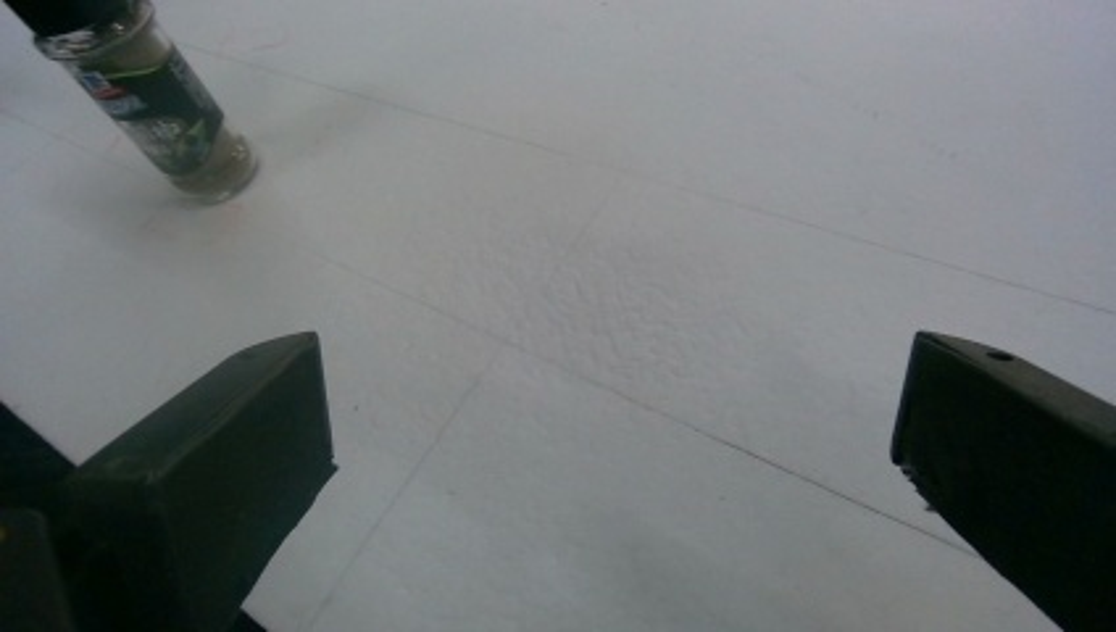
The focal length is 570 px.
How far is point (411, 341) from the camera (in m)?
0.21
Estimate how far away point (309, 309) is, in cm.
22.2
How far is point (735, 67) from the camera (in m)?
0.27
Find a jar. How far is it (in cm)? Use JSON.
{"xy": [164, 109], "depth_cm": 22.5}
